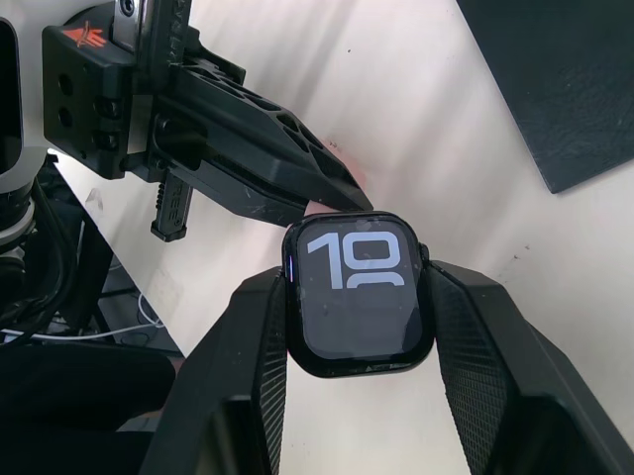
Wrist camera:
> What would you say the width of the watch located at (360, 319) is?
My estimate is 1.3 in.
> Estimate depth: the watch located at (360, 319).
Somewhere near 3.6 in.
